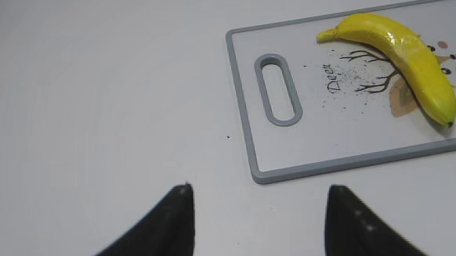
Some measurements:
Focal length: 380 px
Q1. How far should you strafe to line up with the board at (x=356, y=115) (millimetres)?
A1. For the board at (x=356, y=115): 106mm to the right.

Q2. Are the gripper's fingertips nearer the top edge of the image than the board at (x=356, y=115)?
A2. No.

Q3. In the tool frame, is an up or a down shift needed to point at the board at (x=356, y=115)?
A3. The gripper should go down.

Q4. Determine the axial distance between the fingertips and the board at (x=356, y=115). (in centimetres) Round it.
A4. I'd say 29cm.

